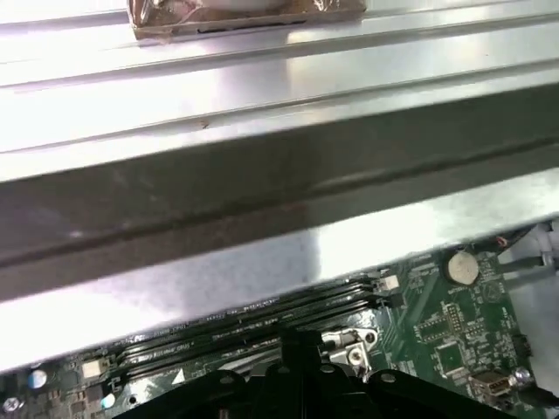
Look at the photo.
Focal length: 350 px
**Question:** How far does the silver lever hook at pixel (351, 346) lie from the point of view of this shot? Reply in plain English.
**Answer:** Maybe 18.5 centimetres.

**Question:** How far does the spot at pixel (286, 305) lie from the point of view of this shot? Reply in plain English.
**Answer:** Maybe 18.5 centimetres.

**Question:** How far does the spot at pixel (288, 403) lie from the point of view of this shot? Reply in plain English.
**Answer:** Maybe 9.0 centimetres.

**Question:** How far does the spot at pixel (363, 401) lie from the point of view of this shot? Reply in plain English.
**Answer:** Maybe 9.0 centimetres.

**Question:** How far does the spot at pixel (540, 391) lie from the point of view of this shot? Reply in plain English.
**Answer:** Maybe 19.9 centimetres.

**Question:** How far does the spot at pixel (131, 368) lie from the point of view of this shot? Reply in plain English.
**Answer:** Maybe 16.7 centimetres.

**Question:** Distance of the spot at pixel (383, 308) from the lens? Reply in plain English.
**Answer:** Somewhere near 19.6 centimetres.

